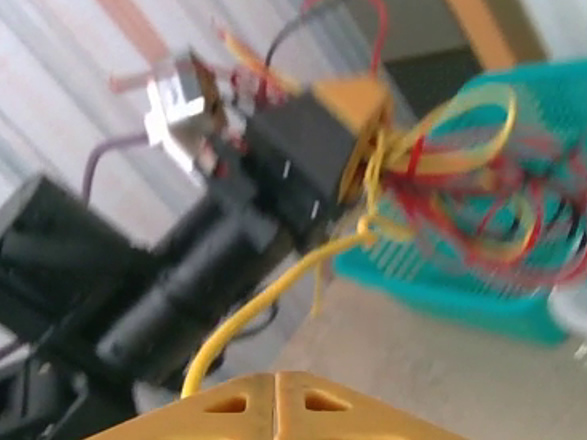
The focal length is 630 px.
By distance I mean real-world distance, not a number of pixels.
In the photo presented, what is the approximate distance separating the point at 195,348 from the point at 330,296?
0.524 meters

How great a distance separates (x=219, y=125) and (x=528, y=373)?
1.358ft

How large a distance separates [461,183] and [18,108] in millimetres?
551

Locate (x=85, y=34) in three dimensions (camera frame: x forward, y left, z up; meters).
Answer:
(0.720, 0.245, 0.219)

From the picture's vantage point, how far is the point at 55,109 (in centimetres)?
70.7

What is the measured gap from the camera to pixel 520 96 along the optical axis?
793mm

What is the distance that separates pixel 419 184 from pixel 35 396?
22.2 centimetres

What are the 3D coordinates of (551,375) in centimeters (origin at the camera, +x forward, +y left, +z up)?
(58.2, -23.1, -13.8)

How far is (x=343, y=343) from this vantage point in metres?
0.775

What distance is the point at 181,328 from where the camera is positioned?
32.6 centimetres

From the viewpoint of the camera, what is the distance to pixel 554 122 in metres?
0.783

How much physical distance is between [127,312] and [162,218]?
0.479 meters

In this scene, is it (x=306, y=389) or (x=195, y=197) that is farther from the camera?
(x=195, y=197)

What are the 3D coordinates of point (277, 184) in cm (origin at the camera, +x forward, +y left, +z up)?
(31.8, 0.8, 1.8)

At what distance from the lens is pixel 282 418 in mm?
78

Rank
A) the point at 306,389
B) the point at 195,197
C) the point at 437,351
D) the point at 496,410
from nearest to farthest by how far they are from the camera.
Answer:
the point at 306,389 → the point at 496,410 → the point at 437,351 → the point at 195,197

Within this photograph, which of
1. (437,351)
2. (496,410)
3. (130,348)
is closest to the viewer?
(130,348)

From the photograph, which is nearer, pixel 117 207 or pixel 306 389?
pixel 306 389

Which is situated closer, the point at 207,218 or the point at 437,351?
the point at 207,218

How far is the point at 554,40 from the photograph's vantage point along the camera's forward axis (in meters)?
0.821

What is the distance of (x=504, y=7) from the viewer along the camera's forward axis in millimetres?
819

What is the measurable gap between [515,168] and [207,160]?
5.81 inches

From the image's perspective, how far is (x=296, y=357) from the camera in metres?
0.805
